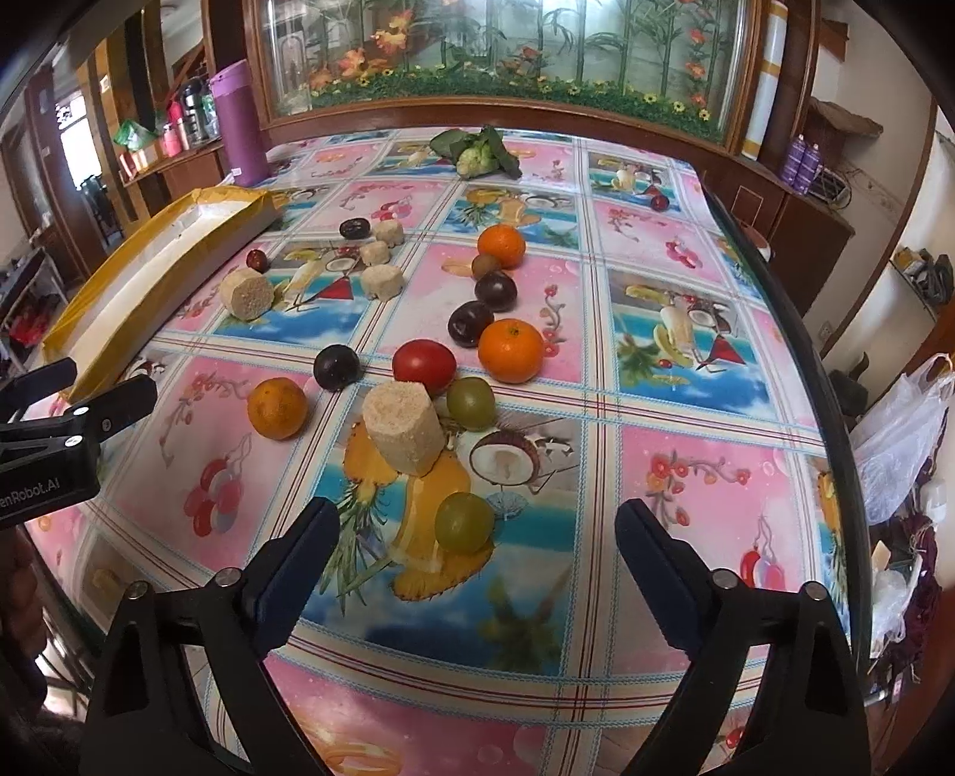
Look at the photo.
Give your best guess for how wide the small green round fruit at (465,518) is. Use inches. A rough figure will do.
Around 1 inch across.
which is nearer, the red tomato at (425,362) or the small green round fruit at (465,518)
The small green round fruit sits closer.
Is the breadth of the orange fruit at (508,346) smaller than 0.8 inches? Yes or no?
No.
